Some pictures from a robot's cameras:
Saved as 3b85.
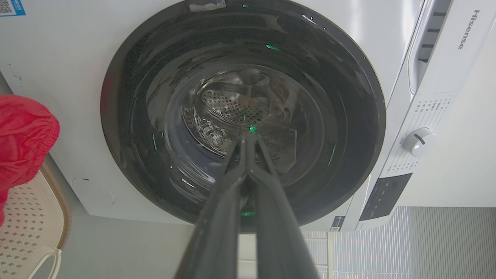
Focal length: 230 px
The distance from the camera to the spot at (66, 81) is 15.9 inches.
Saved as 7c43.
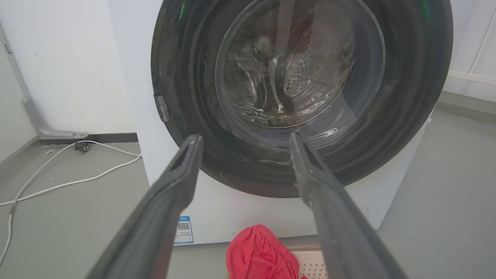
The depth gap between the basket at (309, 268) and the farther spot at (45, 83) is 16.6 inches.
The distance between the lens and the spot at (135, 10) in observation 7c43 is 12.6 inches.
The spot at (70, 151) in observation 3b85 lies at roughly 19.7 inches from the camera.
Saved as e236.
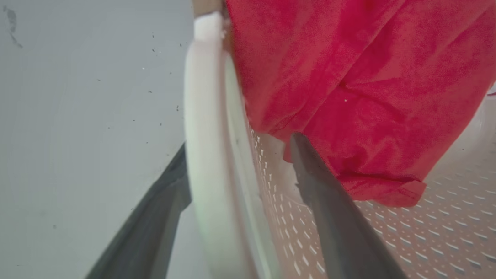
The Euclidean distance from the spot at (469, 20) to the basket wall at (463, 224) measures 6.7 inches.
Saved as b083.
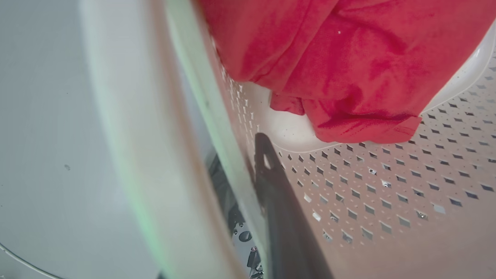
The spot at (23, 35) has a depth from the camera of 14.6 inches.
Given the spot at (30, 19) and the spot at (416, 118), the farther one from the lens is the spot at (30, 19).
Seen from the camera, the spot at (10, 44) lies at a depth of 14.8 inches.
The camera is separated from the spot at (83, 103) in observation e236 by 9.4 inches.
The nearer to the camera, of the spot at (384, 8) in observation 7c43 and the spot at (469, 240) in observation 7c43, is the spot at (384, 8) in observation 7c43.
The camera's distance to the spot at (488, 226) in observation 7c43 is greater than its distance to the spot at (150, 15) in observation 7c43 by 13.8 inches.
